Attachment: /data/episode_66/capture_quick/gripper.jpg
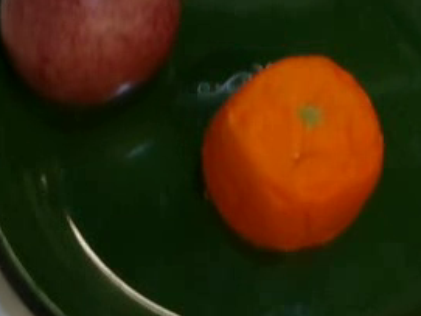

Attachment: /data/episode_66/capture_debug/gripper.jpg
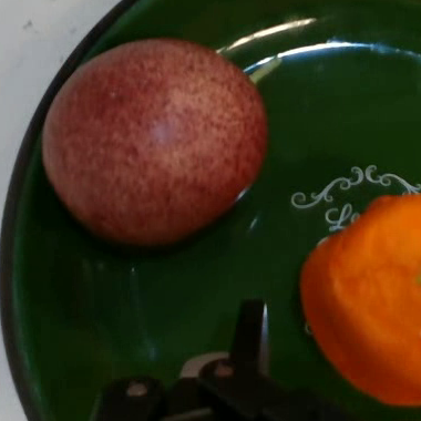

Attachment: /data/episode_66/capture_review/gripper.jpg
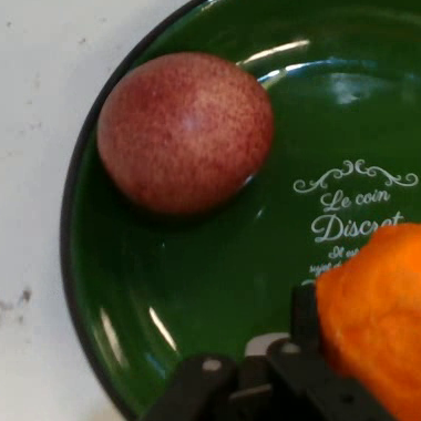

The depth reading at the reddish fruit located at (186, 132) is 23 cm.
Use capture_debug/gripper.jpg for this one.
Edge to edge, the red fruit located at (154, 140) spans 6 cm.
